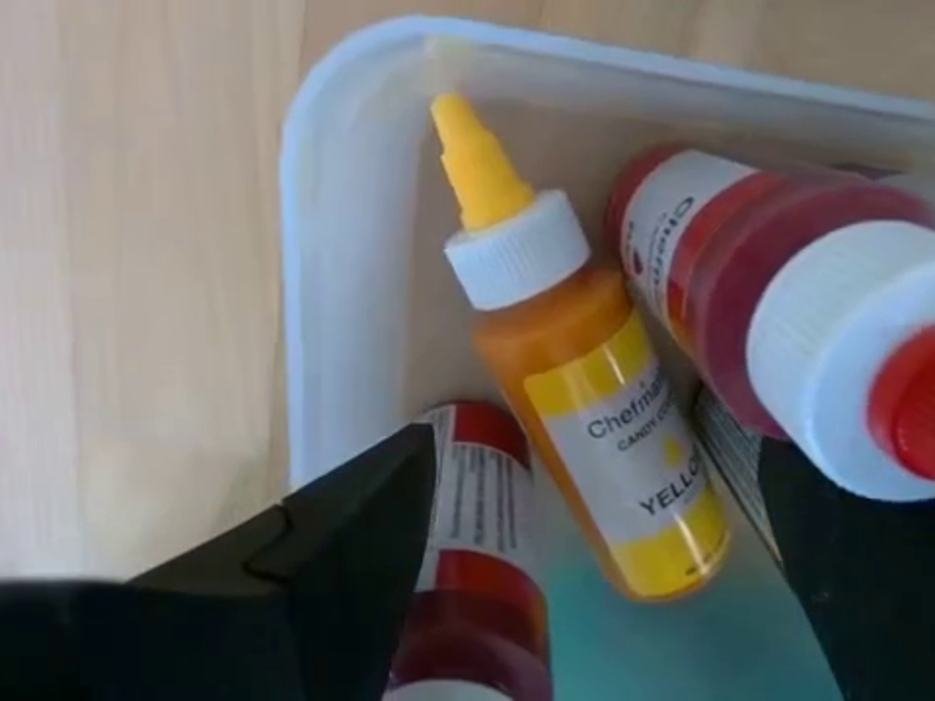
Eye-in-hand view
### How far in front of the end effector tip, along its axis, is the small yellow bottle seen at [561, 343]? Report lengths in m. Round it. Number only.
0.02

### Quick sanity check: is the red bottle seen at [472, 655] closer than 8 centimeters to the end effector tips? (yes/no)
Yes

